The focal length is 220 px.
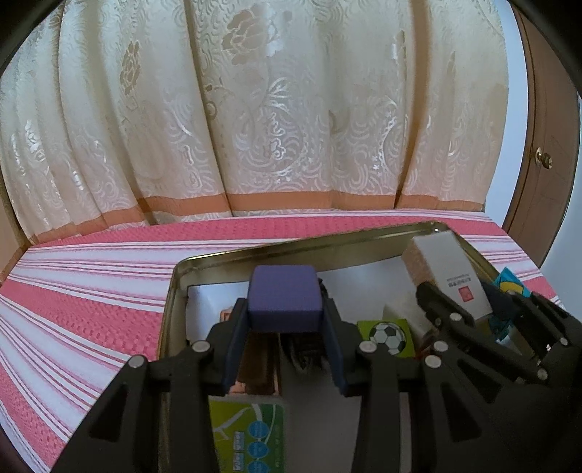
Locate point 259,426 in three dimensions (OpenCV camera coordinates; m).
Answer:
(-0.012, 0.083, 0.080)

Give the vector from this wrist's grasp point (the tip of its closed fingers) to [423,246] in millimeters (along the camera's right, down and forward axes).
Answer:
(99, -36, 6)

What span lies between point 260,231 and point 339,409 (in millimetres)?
230

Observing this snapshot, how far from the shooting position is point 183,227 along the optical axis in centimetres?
30.8

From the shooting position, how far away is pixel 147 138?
24.6 cm

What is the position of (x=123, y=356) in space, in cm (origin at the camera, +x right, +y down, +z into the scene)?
(-14.6, 9.7, 14.5)

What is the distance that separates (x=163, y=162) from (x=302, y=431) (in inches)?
13.53

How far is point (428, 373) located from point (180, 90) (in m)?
0.327

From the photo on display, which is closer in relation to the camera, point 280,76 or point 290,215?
point 280,76

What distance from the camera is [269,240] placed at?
0.917 feet

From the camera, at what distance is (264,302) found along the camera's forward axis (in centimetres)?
10.8

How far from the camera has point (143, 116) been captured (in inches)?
8.79

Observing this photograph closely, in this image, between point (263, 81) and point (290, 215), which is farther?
point (290, 215)

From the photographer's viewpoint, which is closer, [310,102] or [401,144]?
[310,102]

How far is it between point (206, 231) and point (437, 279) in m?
0.279

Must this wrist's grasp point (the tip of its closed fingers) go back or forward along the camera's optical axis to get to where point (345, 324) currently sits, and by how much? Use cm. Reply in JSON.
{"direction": "back", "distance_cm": 4.1}

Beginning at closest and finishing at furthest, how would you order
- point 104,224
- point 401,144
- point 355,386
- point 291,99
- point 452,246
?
point 355,386 → point 452,246 → point 291,99 → point 401,144 → point 104,224

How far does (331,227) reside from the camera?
301mm

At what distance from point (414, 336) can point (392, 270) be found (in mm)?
101

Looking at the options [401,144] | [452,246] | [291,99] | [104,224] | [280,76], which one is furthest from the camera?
[104,224]

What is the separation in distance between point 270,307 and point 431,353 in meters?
0.078

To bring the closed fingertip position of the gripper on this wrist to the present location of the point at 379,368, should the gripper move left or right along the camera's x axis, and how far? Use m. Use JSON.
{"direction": "right", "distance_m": 0.031}

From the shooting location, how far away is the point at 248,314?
0.347 ft

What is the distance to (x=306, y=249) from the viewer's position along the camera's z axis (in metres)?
0.201

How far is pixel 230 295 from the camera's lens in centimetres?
19.2

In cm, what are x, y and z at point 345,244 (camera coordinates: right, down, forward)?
(5.8, -0.4, 20.8)

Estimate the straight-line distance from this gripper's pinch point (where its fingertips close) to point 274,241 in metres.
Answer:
0.154
